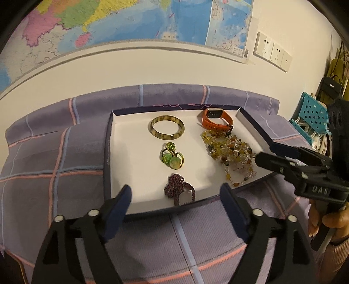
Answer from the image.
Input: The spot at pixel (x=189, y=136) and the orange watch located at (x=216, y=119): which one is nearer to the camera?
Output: The spot at pixel (x=189, y=136) sits closer.
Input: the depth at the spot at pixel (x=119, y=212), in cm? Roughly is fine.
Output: About 8cm from the camera.
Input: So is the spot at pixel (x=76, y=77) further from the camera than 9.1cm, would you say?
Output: Yes.
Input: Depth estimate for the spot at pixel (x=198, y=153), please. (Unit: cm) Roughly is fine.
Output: 21cm or so.
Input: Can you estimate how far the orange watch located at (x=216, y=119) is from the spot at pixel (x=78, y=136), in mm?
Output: Roughly 286mm.
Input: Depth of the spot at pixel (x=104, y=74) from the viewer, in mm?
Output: 233mm from the camera.
